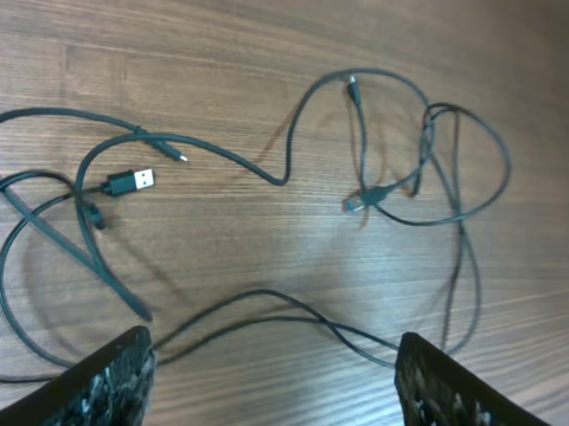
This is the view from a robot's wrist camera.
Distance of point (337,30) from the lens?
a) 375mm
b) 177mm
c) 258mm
a) 375mm
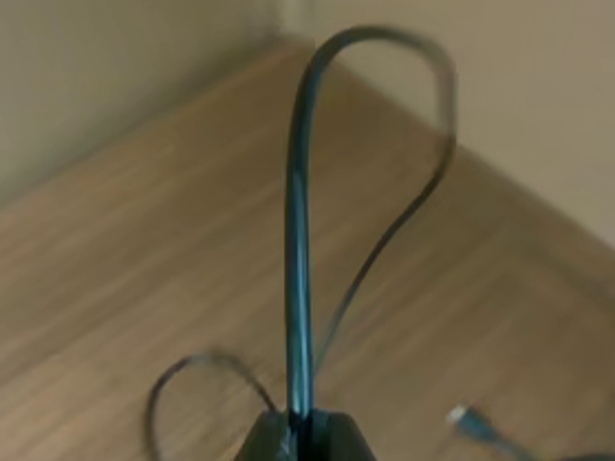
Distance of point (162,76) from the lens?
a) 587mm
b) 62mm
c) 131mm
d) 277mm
a) 587mm
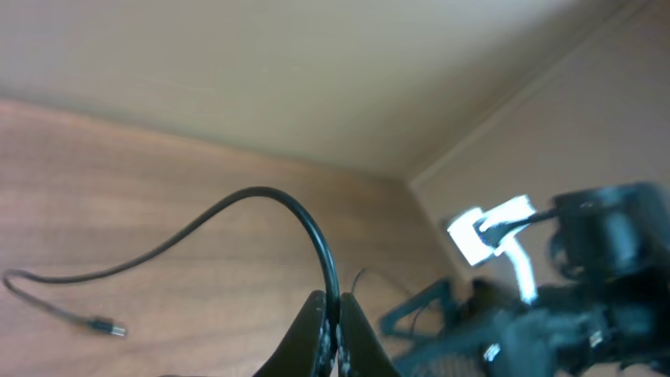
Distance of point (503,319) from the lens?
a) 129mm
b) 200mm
b) 200mm
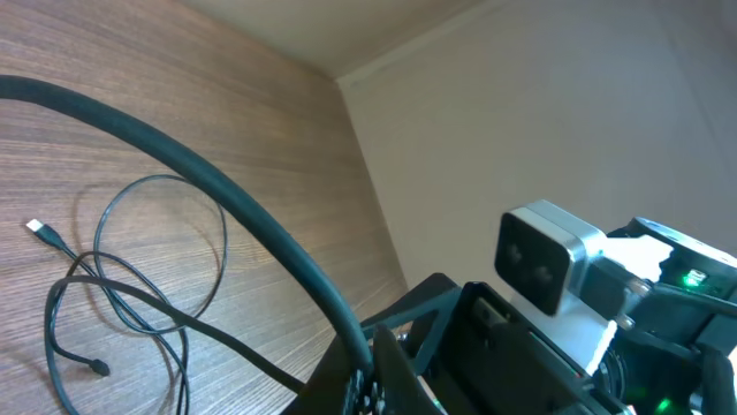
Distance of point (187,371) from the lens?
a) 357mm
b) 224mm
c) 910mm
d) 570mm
a) 357mm
